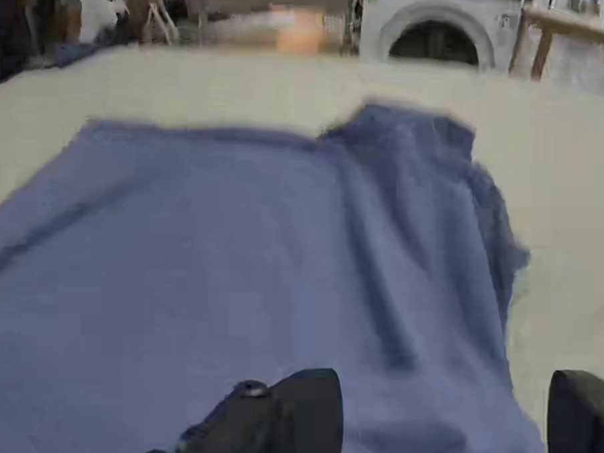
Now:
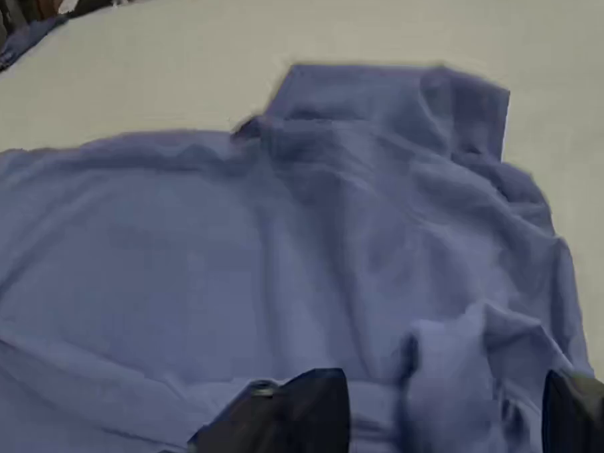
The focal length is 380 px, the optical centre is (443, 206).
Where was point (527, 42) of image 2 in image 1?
[489, 118]
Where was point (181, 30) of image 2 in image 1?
[243, 77]
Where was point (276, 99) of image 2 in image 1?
[355, 115]
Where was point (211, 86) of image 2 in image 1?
[283, 115]
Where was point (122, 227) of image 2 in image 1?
[244, 166]
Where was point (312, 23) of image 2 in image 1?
[347, 91]
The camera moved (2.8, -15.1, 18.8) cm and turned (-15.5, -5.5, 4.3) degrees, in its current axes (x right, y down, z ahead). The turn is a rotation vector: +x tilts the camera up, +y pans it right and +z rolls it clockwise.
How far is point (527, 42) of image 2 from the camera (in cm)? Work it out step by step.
Match in image 1: (489, 118)
Lens distortion: too large to triangulate
Depth: about 41.9 cm
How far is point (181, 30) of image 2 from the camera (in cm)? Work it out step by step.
Match in image 1: (243, 77)
Lens distortion: too large to triangulate
Depth: about 47.1 cm
